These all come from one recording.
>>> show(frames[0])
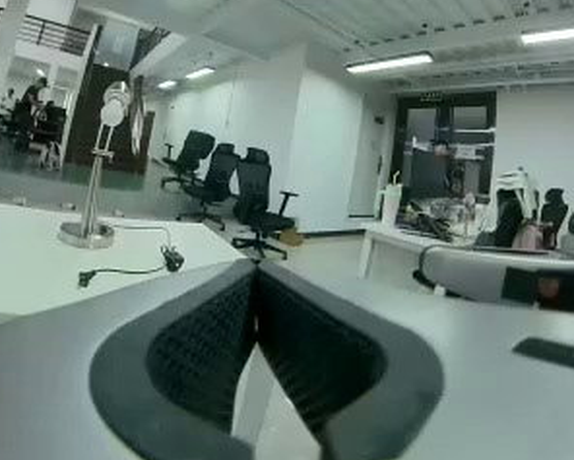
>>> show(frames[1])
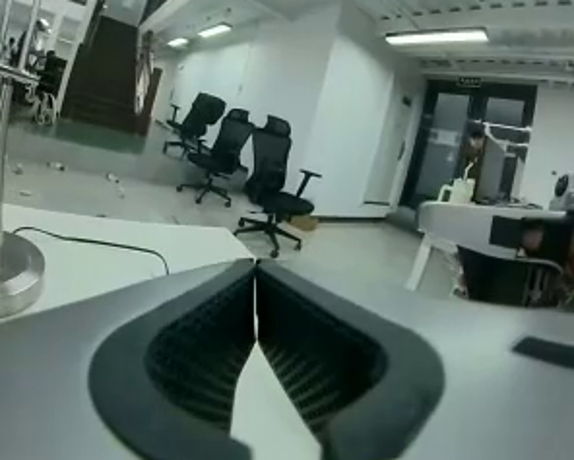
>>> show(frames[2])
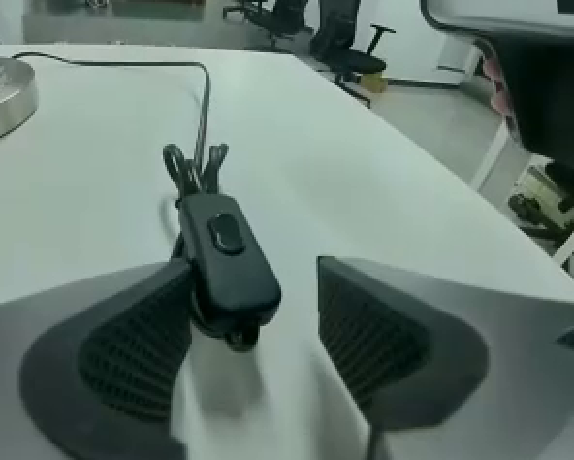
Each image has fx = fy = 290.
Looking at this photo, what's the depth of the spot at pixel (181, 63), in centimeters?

approx. 31 centimeters

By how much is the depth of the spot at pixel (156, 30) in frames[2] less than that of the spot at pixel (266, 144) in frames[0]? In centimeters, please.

172 centimeters

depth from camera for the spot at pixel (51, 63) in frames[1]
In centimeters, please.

approx. 377 centimeters

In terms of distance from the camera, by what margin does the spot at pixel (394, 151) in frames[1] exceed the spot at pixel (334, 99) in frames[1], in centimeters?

approx. 128 centimeters

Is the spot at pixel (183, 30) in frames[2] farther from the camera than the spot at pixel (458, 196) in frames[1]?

yes

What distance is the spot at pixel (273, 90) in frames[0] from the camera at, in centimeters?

approx. 399 centimeters

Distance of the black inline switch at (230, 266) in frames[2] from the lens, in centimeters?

approx. 11 centimeters

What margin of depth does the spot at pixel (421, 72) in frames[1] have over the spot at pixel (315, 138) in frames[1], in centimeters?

approx. 99 centimeters

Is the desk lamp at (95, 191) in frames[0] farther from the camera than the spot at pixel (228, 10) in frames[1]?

no

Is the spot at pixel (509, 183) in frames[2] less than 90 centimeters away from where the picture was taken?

no

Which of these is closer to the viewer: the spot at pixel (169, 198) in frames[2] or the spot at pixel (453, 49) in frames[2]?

the spot at pixel (169, 198) in frames[2]

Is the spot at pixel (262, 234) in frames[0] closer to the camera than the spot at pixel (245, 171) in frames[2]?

no

